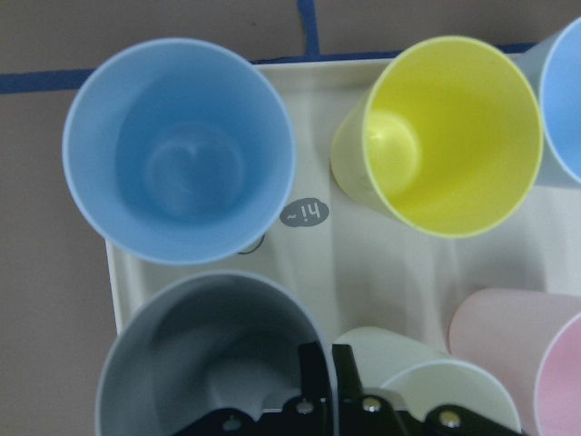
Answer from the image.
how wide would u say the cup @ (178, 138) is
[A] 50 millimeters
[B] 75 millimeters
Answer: [B] 75 millimeters
